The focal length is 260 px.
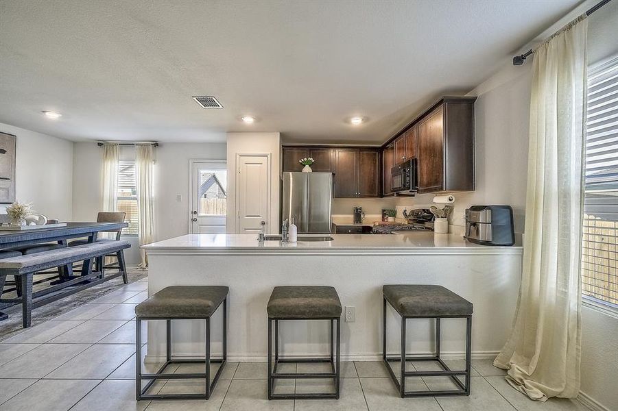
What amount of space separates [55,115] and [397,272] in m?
4.86

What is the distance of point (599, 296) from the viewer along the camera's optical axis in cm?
161

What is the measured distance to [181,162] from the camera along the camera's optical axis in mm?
5320

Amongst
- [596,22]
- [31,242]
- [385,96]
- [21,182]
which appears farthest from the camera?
[21,182]

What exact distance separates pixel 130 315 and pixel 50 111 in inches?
116

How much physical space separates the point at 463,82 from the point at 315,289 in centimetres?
246

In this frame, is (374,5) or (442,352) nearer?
(374,5)

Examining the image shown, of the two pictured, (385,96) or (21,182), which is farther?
(21,182)

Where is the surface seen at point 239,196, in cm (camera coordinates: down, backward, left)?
(-16, -448, 120)

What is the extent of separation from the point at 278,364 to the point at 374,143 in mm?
4185

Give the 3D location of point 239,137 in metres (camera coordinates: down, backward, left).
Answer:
(-1.16, -4.47, 1.18)

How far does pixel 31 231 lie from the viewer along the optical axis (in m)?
3.05

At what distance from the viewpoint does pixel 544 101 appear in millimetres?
1813

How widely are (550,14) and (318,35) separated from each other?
150 cm

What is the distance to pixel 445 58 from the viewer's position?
7.18ft

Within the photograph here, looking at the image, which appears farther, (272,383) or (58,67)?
(58,67)

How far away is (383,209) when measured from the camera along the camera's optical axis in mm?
5312

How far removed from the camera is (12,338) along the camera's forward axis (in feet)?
8.08

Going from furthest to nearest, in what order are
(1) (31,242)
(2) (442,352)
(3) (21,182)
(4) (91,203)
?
(4) (91,203)
(3) (21,182)
(1) (31,242)
(2) (442,352)

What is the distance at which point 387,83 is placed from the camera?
2631mm

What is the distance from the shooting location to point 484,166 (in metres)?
2.57

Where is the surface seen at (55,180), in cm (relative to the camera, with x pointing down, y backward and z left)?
(-47, -496, 479)

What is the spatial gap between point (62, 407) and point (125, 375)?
14.1 inches
